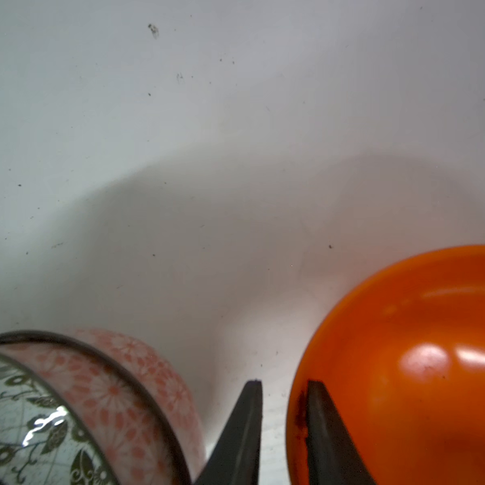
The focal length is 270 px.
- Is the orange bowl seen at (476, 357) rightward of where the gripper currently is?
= yes
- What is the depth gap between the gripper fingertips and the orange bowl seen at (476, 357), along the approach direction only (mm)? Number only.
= 12
